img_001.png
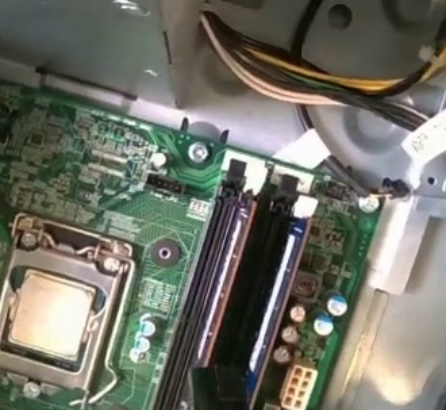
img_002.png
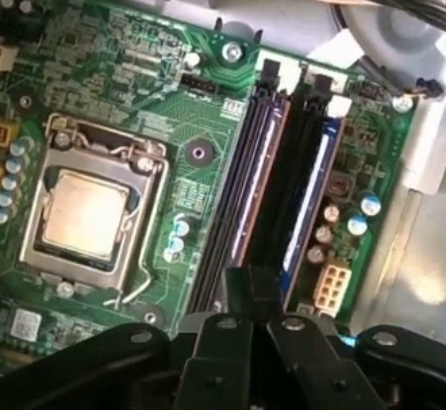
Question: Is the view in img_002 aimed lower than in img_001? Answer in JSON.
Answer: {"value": "yes"}

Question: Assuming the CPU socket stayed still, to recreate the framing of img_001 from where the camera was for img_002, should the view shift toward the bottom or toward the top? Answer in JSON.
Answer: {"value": "toward the top"}

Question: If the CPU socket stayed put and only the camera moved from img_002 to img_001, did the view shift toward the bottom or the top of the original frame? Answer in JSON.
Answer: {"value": "the top"}

